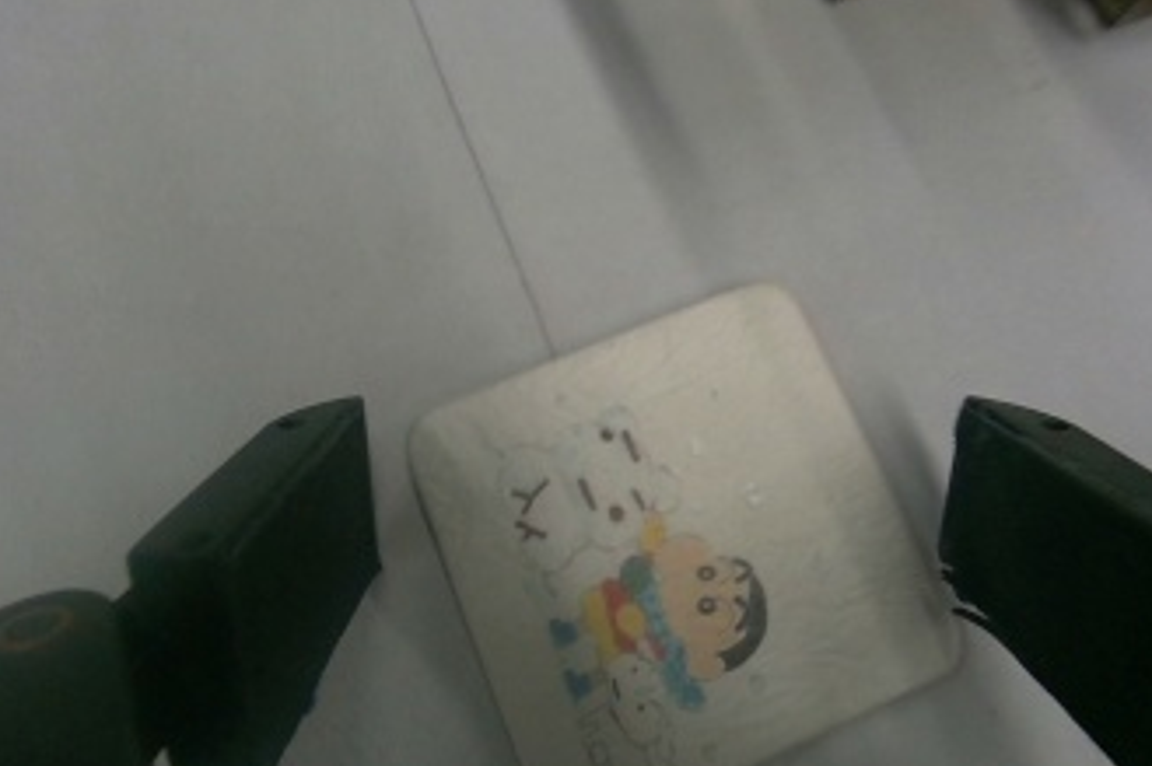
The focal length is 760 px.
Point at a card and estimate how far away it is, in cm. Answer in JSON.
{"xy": [691, 571], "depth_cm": 9.8}
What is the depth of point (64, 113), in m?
0.118
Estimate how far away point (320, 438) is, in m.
0.080
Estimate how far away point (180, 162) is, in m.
0.116
